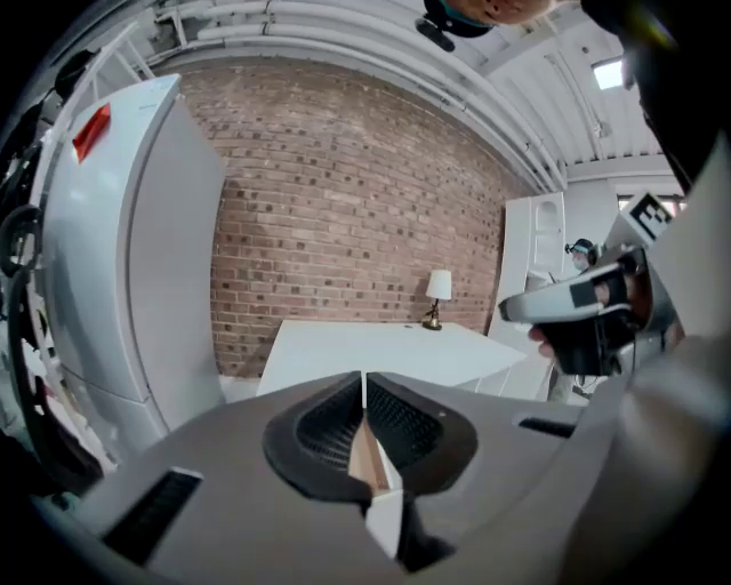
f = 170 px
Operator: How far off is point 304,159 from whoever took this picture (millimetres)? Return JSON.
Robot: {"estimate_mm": 759}
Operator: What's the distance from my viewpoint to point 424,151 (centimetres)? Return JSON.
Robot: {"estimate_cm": 98.7}
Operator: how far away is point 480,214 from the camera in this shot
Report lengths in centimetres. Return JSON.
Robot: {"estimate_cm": 125.3}
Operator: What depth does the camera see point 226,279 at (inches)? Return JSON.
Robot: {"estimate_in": 28.6}
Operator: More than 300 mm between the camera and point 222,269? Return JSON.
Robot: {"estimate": true}
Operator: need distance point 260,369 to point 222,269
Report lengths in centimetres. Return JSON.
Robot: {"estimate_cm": 60.2}
